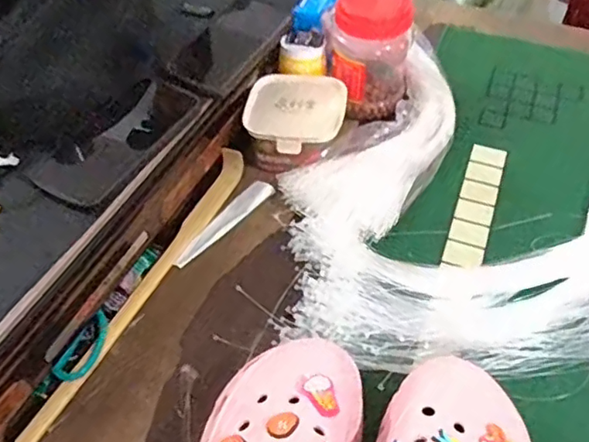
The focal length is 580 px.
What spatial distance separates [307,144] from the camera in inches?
24.80

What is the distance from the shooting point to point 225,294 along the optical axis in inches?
22.22

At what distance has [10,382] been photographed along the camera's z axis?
446 millimetres

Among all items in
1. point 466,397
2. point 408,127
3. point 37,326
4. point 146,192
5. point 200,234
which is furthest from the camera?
point 408,127

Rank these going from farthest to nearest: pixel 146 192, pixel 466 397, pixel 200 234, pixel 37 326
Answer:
pixel 200 234, pixel 146 192, pixel 37 326, pixel 466 397

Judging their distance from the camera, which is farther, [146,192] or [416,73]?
[416,73]

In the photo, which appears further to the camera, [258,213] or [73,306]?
[258,213]

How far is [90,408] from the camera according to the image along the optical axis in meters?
0.494

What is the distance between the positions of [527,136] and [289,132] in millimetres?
290

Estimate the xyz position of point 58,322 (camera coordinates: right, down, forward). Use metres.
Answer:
(-0.195, 0.084, 0.479)

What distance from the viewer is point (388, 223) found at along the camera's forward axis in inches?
23.85

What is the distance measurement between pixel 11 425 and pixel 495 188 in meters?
0.527

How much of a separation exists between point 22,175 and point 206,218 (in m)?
0.189

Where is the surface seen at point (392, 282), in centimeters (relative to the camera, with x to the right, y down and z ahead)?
(9.2, 5.8, 55.0)

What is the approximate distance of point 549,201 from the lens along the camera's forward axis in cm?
62.9

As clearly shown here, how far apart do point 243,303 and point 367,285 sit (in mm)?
118

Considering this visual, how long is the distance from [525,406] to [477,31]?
56.8 centimetres

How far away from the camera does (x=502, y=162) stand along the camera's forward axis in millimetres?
674

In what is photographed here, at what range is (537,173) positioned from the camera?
25.94 inches

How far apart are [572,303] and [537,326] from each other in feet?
0.150

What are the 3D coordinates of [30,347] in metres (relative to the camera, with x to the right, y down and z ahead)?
(-0.208, 0.100, 0.457)

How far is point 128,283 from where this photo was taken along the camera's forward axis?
1.903ft

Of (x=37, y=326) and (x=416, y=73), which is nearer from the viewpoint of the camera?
(x=37, y=326)
